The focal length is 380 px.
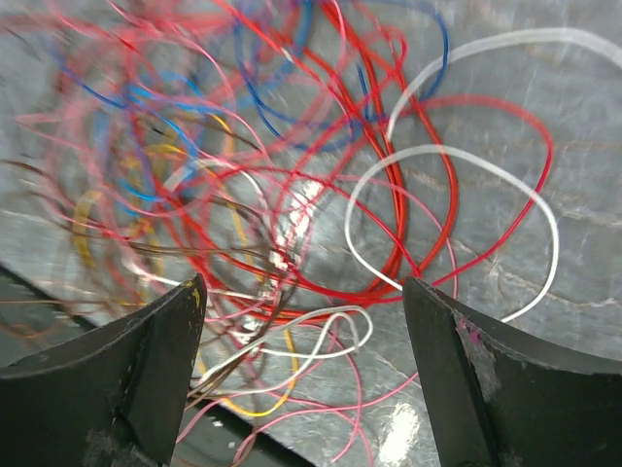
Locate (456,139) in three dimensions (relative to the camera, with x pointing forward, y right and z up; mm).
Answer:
(189, 74, 47)

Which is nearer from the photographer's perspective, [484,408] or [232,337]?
[484,408]

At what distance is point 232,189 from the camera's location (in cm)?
22.3

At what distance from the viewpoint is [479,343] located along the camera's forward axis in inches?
3.36

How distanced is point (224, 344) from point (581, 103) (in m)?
0.221

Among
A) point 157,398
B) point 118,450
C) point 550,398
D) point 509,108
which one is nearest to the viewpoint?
point 550,398

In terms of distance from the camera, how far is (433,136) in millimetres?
192

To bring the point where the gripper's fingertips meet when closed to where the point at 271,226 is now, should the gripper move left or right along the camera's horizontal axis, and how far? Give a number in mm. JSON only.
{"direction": "left", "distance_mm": 19}

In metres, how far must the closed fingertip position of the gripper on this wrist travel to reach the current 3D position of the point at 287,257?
0.066

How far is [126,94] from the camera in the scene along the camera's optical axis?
246mm

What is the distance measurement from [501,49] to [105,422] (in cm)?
21.5

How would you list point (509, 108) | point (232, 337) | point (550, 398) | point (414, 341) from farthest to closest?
point (232, 337) → point (509, 108) → point (414, 341) → point (550, 398)

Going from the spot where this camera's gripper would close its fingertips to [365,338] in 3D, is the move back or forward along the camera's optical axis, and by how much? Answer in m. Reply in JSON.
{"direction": "forward", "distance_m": 0.052}

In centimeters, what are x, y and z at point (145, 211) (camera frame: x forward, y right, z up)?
(24.0, -10.4, 1.4)

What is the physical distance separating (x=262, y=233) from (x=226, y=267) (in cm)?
3.0

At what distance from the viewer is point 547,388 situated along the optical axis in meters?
0.062

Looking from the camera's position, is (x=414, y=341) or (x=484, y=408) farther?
(x=414, y=341)

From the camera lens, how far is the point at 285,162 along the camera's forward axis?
8.47 inches

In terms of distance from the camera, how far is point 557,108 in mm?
176

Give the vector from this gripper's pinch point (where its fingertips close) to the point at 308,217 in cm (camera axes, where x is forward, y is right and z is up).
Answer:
(6.2, 0.2, 3.0)

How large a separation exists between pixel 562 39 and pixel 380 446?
220 millimetres

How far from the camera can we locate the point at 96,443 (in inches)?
2.88

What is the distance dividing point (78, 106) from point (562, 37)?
0.290m

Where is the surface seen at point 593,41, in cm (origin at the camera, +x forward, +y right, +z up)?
(17.3, 13.0, 8.8)

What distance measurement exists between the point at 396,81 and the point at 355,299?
4.58 inches

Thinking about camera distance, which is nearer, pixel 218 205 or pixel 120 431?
pixel 120 431

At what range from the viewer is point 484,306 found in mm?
184
